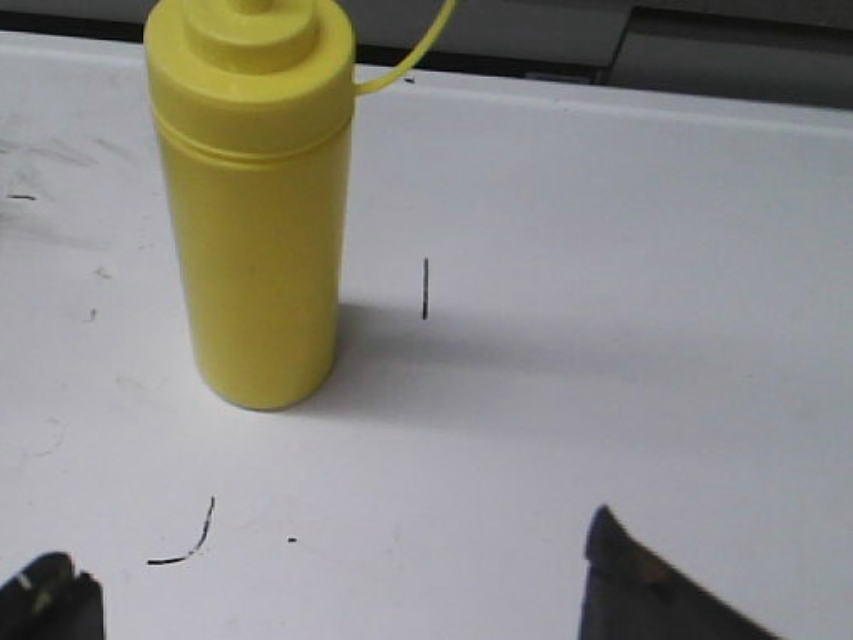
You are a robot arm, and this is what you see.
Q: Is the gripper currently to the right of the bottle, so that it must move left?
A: yes
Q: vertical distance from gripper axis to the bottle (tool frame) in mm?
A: up by 66 millimeters
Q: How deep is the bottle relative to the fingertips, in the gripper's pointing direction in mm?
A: 136 millimeters
